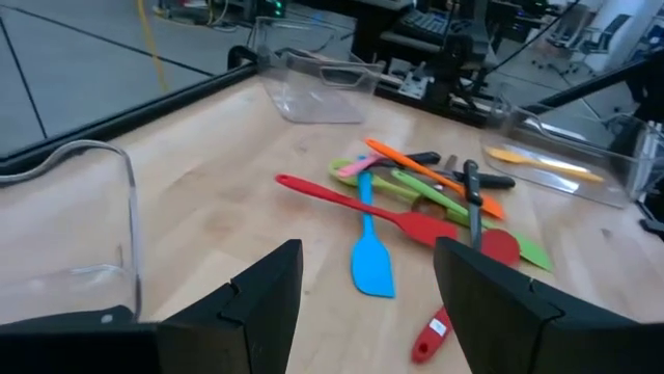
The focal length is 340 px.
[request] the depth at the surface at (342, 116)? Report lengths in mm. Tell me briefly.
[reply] Close to 565 millimetres.
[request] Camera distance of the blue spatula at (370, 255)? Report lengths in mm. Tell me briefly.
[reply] It's roughly 330 millimetres from the lens.
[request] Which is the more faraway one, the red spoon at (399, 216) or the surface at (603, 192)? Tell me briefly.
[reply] Farther: the surface at (603, 192)
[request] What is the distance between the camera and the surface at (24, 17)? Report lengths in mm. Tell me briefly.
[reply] Looks like 3145 millimetres.
